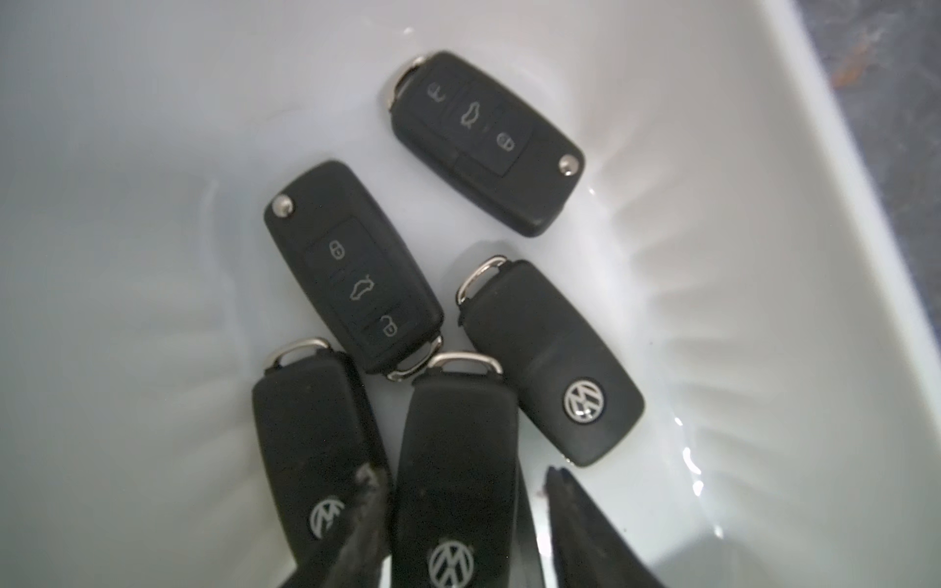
[INFO] alignment offset from the tool axis to the car key at (453, 447) (cm): 0.4 left, 1.2 up
[INFO] up-down alignment to the storage box at (816, 215), tool frame (cm): 7.2 up
[INFO] lateral correction for the button-side-up key at (352, 264): left
[INFO] vertical error from the gripper's centerline to the button-side-up key at (352, 264), wrist view (cm): 5.1 up
[INFO] the storage box at (816, 215) lateral position vs fingertips (cm): 6.9 right
